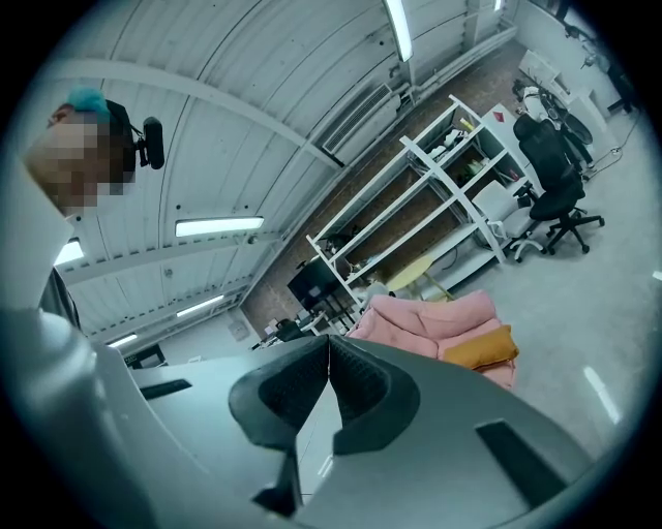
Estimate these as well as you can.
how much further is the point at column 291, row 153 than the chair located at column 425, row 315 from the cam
approx. 1.08 m

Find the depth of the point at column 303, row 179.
approx. 2.66 m

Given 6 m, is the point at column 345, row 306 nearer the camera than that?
yes

